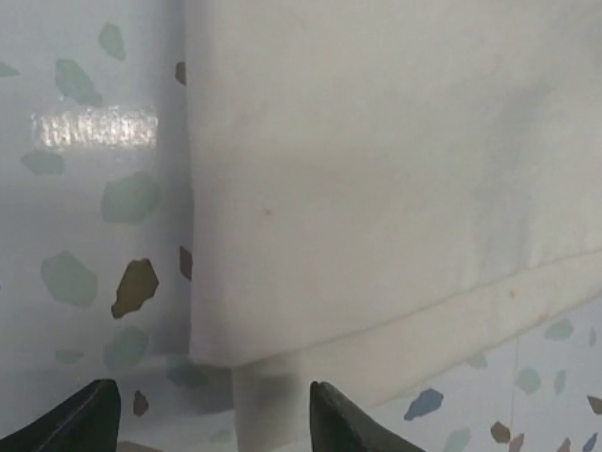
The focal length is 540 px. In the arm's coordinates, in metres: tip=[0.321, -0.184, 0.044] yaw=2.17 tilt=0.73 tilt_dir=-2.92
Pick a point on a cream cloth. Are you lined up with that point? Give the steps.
Cream cloth: pixel (435, 148)
Where the gripper would land, going straight down: (182, 360)
Error right in the picture ≈ 0.091 m
Error up in the picture ≈ 0.072 m
Picture right, in the arm's axes = (cos(yaw), sin(yaw)) = (cos(2.17), sin(2.17)) = (-0.564, 0.826)
Picture up, in the arm's axes = (-sin(yaw), cos(yaw)) = (-0.826, -0.564)
Move = error right * picture right + error up * picture up = 0.091 * (-0.564, 0.826) + 0.072 * (-0.826, -0.564) = (-0.111, 0.035) m
New position = tip + move = (0.321, -0.184) + (-0.111, 0.035) = (0.210, -0.149) m
Length of the move = sqrt((-0.111)^2 + 0.035^2) = 0.116 m
Lined up (within 0.02 m)? 0.116 >= 0.02, so no
